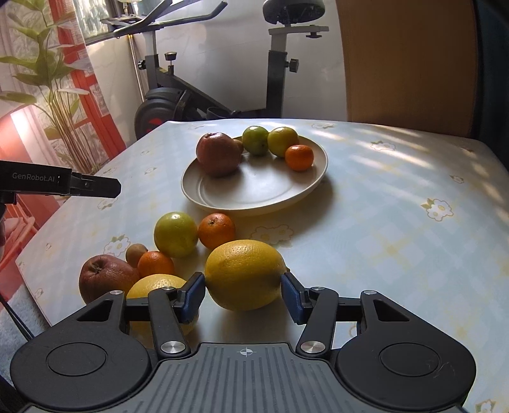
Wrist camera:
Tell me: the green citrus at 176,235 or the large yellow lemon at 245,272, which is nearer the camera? the large yellow lemon
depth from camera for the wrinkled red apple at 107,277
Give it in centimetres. about 18.4 centimetres
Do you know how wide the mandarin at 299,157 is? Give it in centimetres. about 4.1 centimetres
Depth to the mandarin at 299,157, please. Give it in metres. about 0.311 metres
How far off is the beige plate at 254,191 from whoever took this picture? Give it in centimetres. about 31.8 centimetres
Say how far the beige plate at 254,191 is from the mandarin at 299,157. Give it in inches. about 3.1 inches
